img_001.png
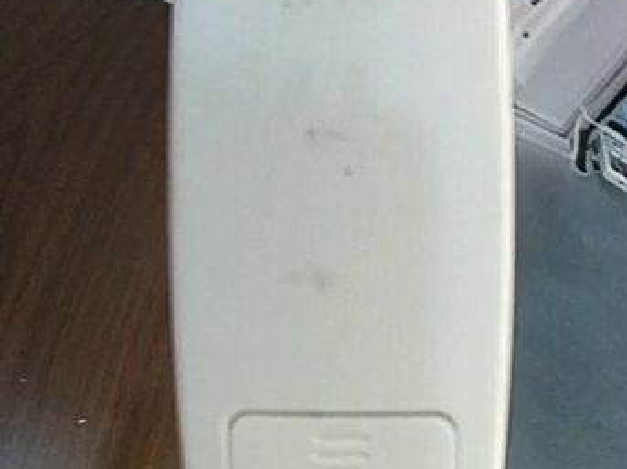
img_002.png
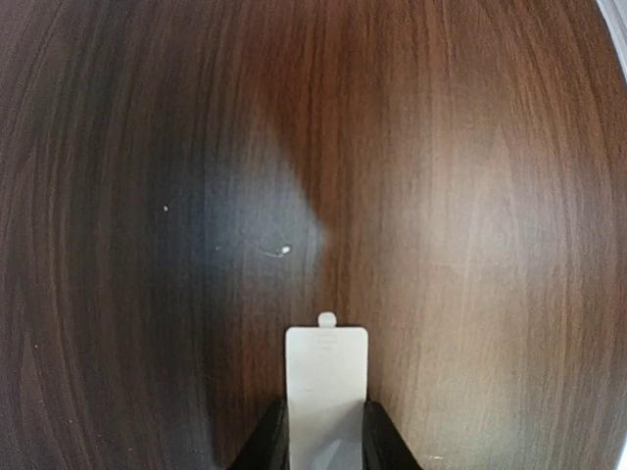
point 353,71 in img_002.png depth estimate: 10.0 cm.
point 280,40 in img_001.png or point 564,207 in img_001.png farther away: Point 564,207 in img_001.png.
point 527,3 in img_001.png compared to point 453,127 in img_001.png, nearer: Point 453,127 in img_001.png.
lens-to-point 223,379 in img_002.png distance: 9.6 cm.
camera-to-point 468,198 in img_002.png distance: 9.7 cm.
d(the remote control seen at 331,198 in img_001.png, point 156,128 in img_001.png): 46.1 cm.
